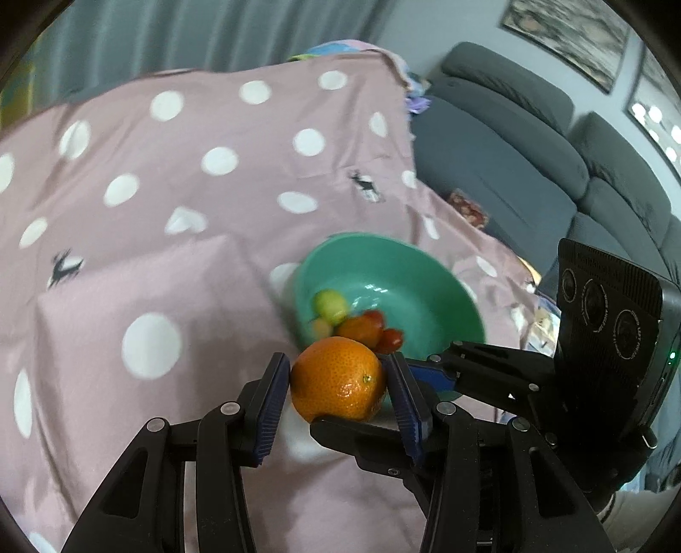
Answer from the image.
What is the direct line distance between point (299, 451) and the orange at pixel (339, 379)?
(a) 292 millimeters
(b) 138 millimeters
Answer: b
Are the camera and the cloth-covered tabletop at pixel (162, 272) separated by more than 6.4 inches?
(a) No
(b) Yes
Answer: b
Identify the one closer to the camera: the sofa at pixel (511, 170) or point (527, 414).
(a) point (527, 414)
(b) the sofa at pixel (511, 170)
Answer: a
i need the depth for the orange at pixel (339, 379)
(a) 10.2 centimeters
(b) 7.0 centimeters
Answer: a
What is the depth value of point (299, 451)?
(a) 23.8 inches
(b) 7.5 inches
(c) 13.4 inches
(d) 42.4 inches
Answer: b
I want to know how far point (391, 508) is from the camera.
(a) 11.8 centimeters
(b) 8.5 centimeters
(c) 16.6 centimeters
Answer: c
